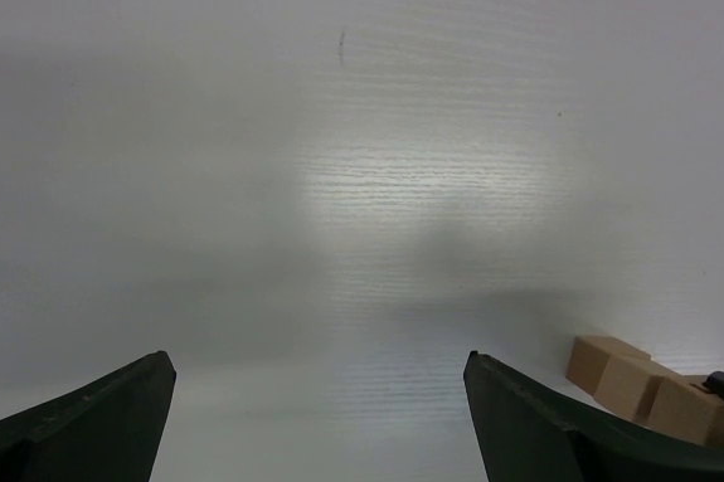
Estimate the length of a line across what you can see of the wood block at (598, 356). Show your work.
Physical span ≈ 3.8 cm
Endpoints: (567, 377), (622, 341)
Span in the image = √((622 − 567)² + (377 − 341)²) = 66 px
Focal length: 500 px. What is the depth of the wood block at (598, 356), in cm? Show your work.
Depth = focal length × physical span ÷ span in the image = 500 × 3.8 ÷ 66 = 28.8 cm
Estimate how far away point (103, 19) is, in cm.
21.2
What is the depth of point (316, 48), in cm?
23.2
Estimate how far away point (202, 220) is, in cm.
24.3
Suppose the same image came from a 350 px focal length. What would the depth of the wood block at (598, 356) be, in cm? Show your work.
Depth = focal length × physical span ÷ span in the image = 350 × 3.8 ÷ 66 = 20.2 cm
